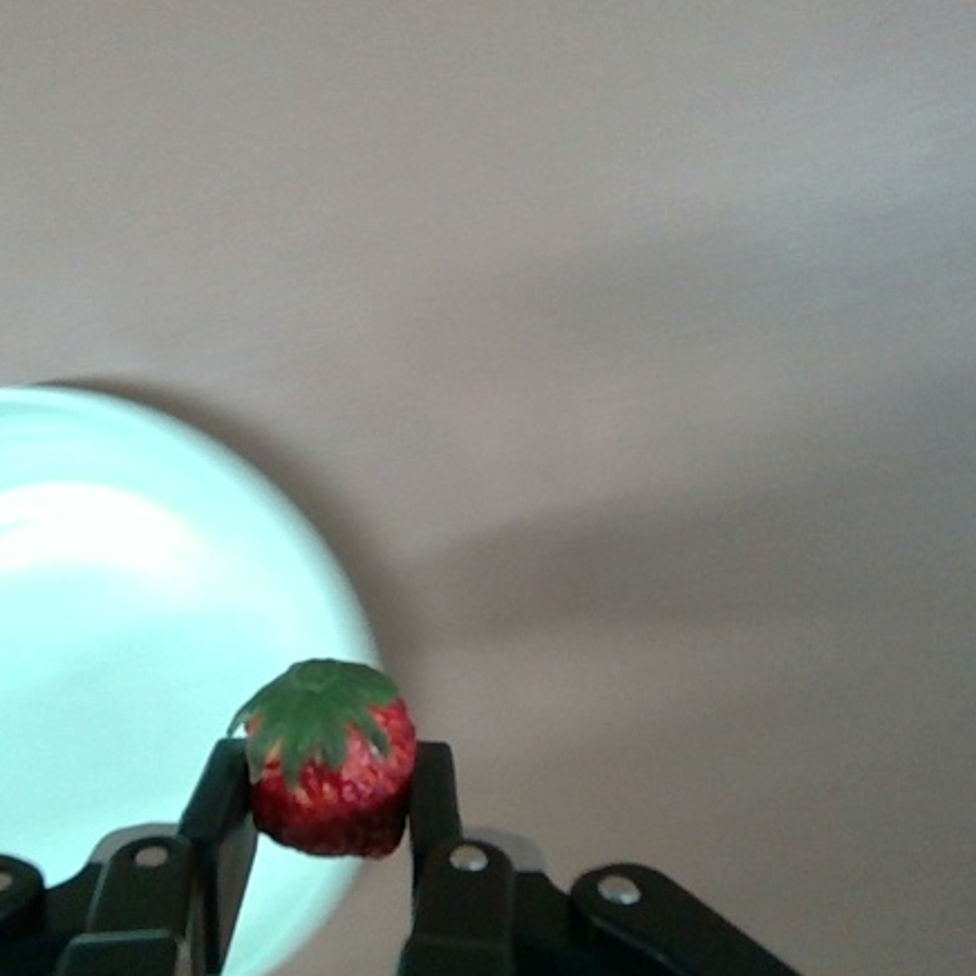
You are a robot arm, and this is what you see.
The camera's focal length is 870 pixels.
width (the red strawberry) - 2.7 centimeters
